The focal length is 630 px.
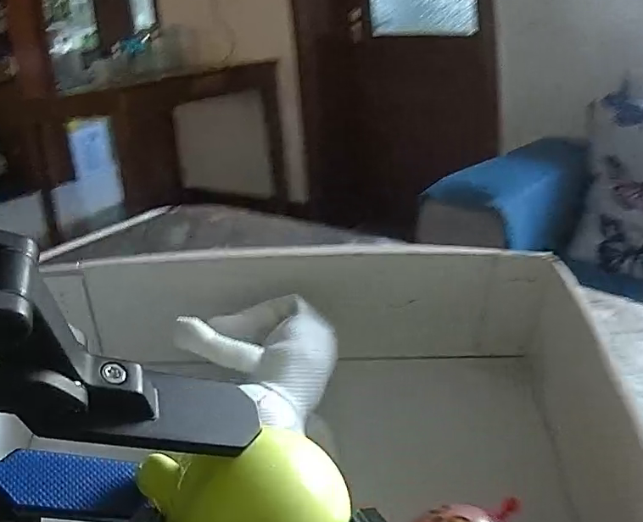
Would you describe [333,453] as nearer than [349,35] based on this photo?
Yes

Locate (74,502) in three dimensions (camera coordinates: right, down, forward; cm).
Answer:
(-6.7, 6.4, 15.2)

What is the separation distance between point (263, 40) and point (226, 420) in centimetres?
259.8

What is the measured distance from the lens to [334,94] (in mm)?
2610

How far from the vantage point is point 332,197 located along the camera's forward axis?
2.71m

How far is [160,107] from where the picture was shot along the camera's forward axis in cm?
214.1

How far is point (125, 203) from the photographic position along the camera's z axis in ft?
10.93

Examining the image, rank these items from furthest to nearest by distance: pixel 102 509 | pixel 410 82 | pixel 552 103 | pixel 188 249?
1. pixel 410 82
2. pixel 552 103
3. pixel 188 249
4. pixel 102 509

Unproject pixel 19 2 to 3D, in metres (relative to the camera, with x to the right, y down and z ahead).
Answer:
(-2.044, -1.920, 3.827)

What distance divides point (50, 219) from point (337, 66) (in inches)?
55.15

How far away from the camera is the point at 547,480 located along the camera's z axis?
268 mm

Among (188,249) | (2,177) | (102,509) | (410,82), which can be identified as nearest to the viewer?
(102,509)

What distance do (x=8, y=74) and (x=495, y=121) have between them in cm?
361.8

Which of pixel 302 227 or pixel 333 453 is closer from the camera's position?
pixel 333 453

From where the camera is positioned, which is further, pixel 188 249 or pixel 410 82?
pixel 410 82

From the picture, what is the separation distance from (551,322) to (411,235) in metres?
2.31

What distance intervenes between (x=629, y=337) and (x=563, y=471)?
0.20 m

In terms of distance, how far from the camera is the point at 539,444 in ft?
0.94

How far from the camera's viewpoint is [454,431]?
0.29 metres

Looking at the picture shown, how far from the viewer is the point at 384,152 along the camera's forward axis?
2.58m

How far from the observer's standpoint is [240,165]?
9.378ft

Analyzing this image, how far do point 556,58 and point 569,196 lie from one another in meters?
0.61

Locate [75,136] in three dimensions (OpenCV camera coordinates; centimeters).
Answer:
(-175.4, -95.5, 428.5)
